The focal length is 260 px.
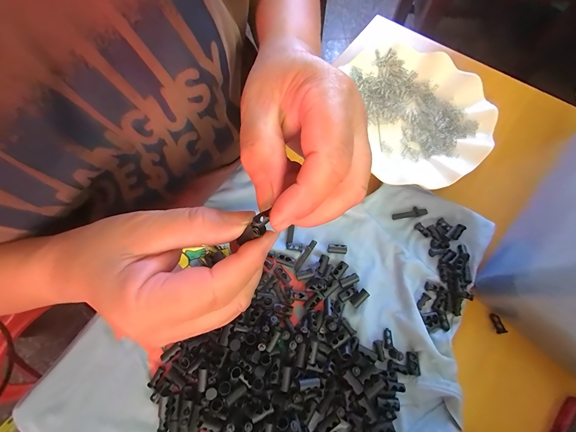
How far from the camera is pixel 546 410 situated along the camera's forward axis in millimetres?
232

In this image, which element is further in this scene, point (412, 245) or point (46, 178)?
point (412, 245)

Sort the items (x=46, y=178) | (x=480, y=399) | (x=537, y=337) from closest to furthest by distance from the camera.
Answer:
(x=46, y=178) → (x=537, y=337) → (x=480, y=399)

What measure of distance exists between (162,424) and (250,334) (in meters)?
0.096

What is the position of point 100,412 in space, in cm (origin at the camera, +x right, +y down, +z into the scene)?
(-15.7, 16.4, 22.0)

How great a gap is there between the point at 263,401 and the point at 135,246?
0.172 meters

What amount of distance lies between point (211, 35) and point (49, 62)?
0.306 feet

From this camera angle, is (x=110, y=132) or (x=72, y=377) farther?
(x=72, y=377)

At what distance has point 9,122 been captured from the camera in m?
0.146

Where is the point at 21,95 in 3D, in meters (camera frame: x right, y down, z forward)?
(-0.148, -0.067, 0.146)

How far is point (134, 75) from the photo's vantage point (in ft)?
0.558

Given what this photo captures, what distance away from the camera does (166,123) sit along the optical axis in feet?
0.627

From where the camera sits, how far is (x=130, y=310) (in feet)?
0.381

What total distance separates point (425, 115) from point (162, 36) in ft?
0.924

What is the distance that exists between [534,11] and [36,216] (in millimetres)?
1558

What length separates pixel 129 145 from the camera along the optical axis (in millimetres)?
199

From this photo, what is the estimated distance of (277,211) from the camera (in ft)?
0.389

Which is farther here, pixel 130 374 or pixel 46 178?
pixel 130 374

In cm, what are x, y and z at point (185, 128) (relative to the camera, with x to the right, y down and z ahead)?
(-7.5, -6.4, 19.2)

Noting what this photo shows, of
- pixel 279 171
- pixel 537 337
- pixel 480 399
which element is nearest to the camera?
pixel 279 171

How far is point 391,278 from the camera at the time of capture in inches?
9.93

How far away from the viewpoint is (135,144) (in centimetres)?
20.1

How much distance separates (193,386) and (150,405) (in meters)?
0.041
